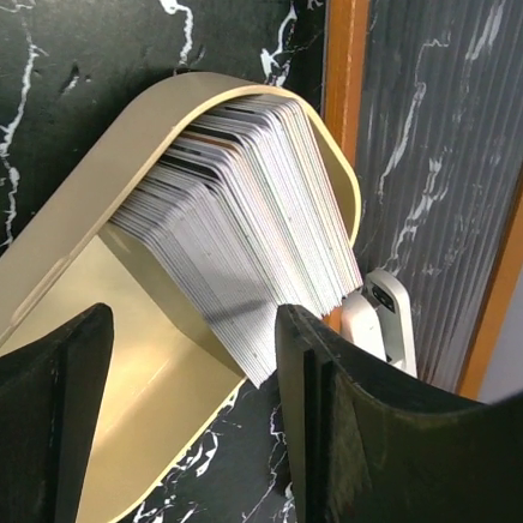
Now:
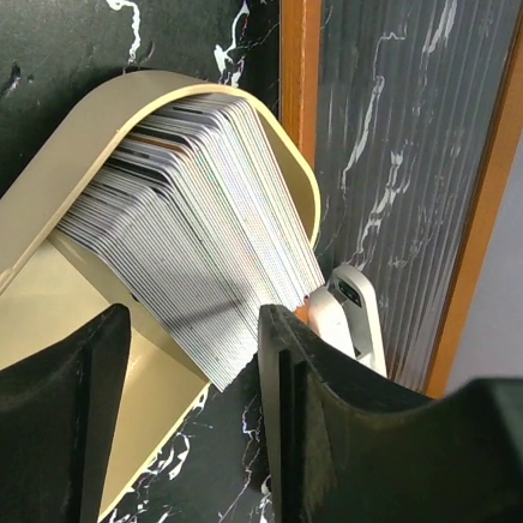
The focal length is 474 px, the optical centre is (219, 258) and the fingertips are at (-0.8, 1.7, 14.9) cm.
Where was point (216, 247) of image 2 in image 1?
[261, 244]
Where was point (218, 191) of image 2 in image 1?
[266, 189]
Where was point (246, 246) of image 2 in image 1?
[289, 244]
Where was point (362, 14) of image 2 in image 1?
[407, 21]
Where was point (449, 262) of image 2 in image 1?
[484, 271]
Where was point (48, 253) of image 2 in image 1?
[96, 246]
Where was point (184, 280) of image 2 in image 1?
[228, 274]
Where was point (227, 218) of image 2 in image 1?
[273, 216]
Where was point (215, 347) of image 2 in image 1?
[254, 343]
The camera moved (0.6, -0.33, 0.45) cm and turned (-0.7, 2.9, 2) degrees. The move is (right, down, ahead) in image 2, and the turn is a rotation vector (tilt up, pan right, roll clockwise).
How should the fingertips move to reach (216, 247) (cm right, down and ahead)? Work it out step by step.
Match in image 1: (261, 244)
Lens distortion: small
Corrected for the turn = (261, 244) rotated by (0.7, -2.9, -2) degrees = (236, 237)
Shift in x = 236 − 216 = 20 px
Pixels from centre = 236 − 219 = 17 px
Depth = (focal length × move right − pixels from centre × move ahead) / shift = (474 × 0.6 − 17 × 0.45) / 20 = (284.4 − 7.65) / 20 = 276.75 / 20 = 13.8 cm
Right of the camera = (x − centre x) × depth / focal length = (216 − 219) × 13.8 / 474 = -0.1 cm
Down from the camera = (y − centre y) × depth / focal length = (247 − 258) × 13.8 / 474 = -0.3 cm
Offset = (right, down, depth) − fingertips = (-0.1, -0.3, 13.8) − (-0.8, 1.7, 14.9) = (0.7, -2.0, -1.1) cm
Between the fingers? no
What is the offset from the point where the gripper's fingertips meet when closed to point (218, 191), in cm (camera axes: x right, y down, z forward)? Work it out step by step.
Match in image 1: (266, 189)
Lens distortion: small
Corrected for the turn = (266, 189) rotated by (0.7, -2.9, -2) degrees = (239, 182)
Shift in x = 239 − 218 = 21 px
Pixels from centre = 239 − 219 = 20 px
Depth = (focal length × move right − pixels from centre × move ahead) / shift = (474 × 0.6 − 20 × 0.45) / 21 = (284.4 − 9) / 21 = 275.4 / 21 = 13.1 cm
Right of the camera = (x − centre x) × depth / focal length = (218 − 219) × 13.1 / 474 = 0.0 cm
Down from the camera = (y − centre y) × depth / focal length = (191 − 258) × 13.1 / 474 = -1.9 cm
Offset = (right, down, depth) − fingertips = (0.0, -1.9, 13.1) − (-0.8, 1.7, 14.9) = (0.8, -3.6, -1.8) cm
Between the fingers? no
